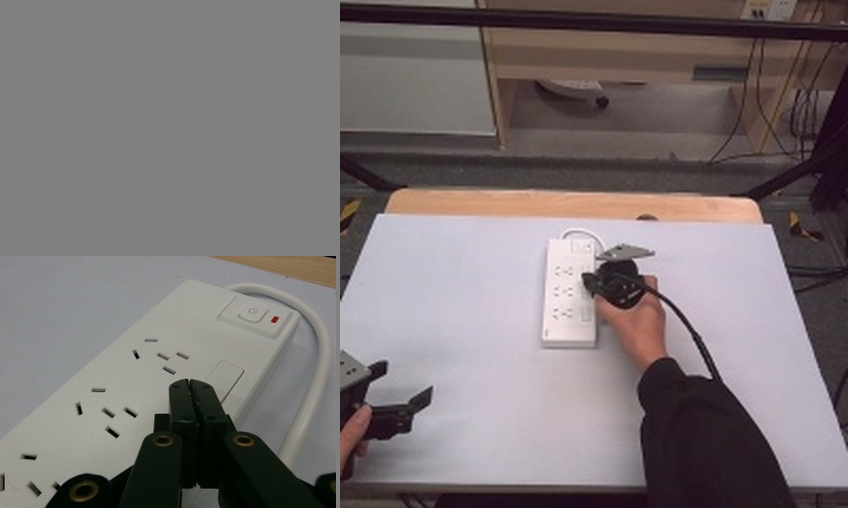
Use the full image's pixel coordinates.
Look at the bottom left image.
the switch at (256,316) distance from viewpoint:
14.9 cm.
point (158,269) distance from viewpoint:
25.0 cm.
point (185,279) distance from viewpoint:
23.4 cm.
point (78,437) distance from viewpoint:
11.3 cm.
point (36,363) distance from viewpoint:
18.2 cm.
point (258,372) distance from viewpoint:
12.7 cm.
